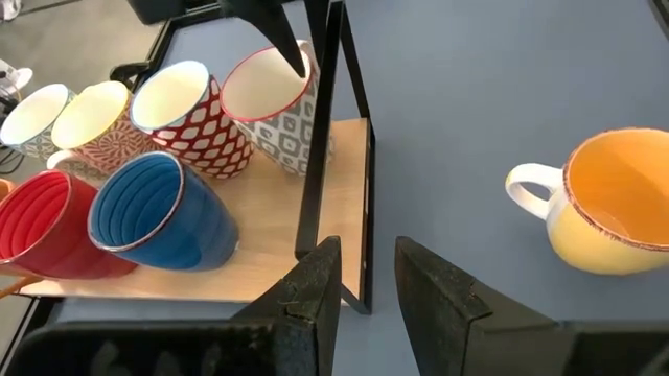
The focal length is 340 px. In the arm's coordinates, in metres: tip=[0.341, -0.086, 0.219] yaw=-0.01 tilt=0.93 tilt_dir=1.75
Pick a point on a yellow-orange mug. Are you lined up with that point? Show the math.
Yellow-orange mug: pixel (617, 204)
Spot straight below the gripper: (412, 345)
Offset right in the image ≈ 0.179 m
Offset up in the image ≈ 0.095 m
Image right, in the arm's axes = (cos(yaw), sin(yaw)) = (cos(-0.01), sin(-0.01)) = (1.000, -0.010)
Image up, in the arm's axes = (-sin(yaw), cos(yaw)) = (0.010, 1.000)
Move = offset right × image right + offset up × image up = 0.179 × (1.000, -0.010) + 0.095 × (0.010, 1.000) = (0.180, 0.093) m
Goal = tip + move = (0.341, -0.086) + (0.180, 0.093) = (0.521, 0.007) m
Length of the move = √(0.180² + 0.093²) = 0.203 m
Lined up (within 0.02 m)? 0.203 ≥ 0.02, so no
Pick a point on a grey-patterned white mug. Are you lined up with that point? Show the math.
Grey-patterned white mug: pixel (274, 109)
Spot straight below the gripper: (412, 345)
Offset right in the image ≈ -0.083 m
Offset up in the image ≈ 0.160 m
Image right, in the arm's axes = (cos(yaw), sin(yaw)) = (cos(-0.01), sin(-0.01)) = (1.000, -0.010)
Image up, in the arm's axes = (-sin(yaw), cos(yaw)) = (0.010, 1.000)
Move = offset right × image right + offset up × image up = -0.083 × (1.000, -0.010) + 0.160 × (0.010, 1.000) = (-0.081, 0.161) m
Goal = tip + move = (0.341, -0.086) + (-0.081, 0.161) = (0.260, 0.075) m
Length of the move = √((-0.081)² + 0.161²) = 0.180 m
Lined up (within 0.02 m)? 0.180 ≥ 0.02, so no
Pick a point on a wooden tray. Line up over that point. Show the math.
Wooden tray: pixel (345, 198)
Spot straight below the gripper: (412, 345)
Offset right in the image ≈ -0.046 m
Offset up in the image ≈ 0.128 m
Image right, in the arm's axes = (cos(yaw), sin(yaw)) = (cos(-0.01), sin(-0.01)) = (1.000, -0.010)
Image up, in the arm's axes = (-sin(yaw), cos(yaw)) = (0.010, 1.000)
Move = offset right × image right + offset up × image up = -0.046 × (1.000, -0.010) + 0.128 × (0.010, 1.000) = (-0.045, 0.128) m
Goal = tip + move = (0.341, -0.086) + (-0.045, 0.128) = (0.296, 0.042) m
Length of the move = √((-0.045)² + 0.128²) = 0.136 m
Lined up before the move (within 0.02 m)? 0.136 ≥ 0.02, so no
